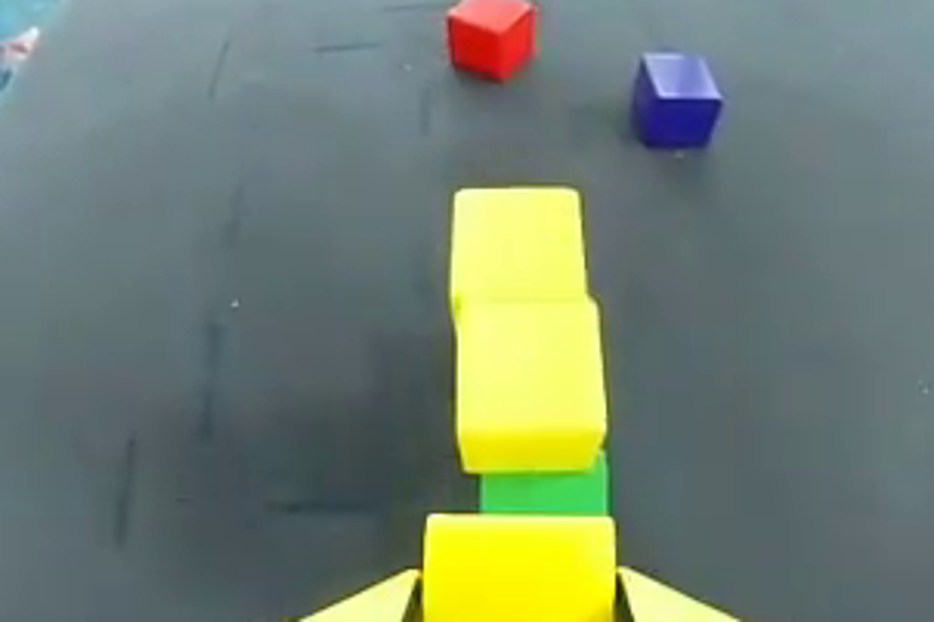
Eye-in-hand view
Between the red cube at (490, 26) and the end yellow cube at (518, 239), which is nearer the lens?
the end yellow cube
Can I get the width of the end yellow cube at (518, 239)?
3.0 centimeters
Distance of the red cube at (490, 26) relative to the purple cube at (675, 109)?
9.3 centimeters
